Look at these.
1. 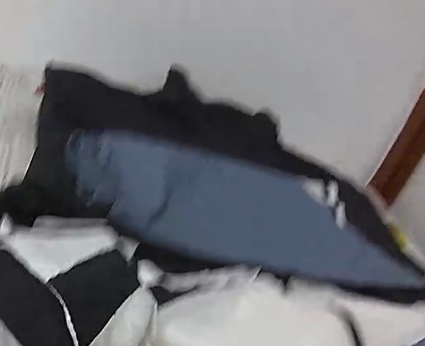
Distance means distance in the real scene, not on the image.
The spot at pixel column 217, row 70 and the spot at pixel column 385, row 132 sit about 457 mm from each other.
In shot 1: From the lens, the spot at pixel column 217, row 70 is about 685 mm away.
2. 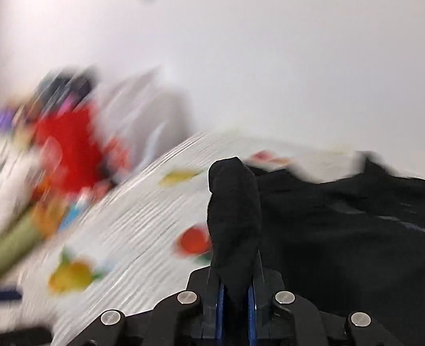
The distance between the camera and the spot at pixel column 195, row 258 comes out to 288 mm.
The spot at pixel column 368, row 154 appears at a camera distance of 459 mm.
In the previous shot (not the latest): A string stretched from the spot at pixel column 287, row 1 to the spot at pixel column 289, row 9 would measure 16 mm.
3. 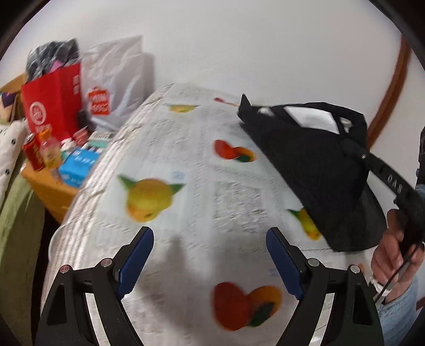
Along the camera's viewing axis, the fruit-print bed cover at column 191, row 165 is 235 mm out.
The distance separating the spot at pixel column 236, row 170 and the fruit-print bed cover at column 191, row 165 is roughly 69 mm.
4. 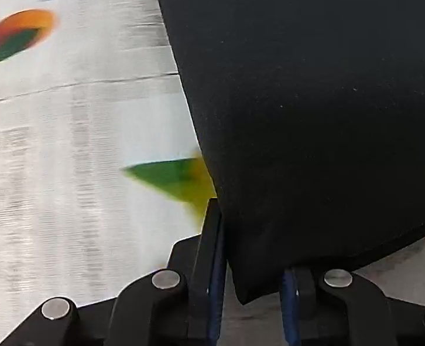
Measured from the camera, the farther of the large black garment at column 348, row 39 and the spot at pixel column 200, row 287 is the large black garment at column 348, row 39.
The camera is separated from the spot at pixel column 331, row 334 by 69 mm.
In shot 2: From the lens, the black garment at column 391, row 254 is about 209 mm away.
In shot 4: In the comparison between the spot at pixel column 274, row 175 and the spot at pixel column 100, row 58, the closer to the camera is the spot at pixel column 274, row 175.
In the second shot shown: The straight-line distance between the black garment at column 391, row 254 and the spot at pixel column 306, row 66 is 395 mm.
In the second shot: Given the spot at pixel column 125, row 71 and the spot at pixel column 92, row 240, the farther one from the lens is the spot at pixel column 125, row 71.
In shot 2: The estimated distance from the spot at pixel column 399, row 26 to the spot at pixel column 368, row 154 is 287 mm.
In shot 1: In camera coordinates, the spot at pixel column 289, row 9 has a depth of 665 mm.
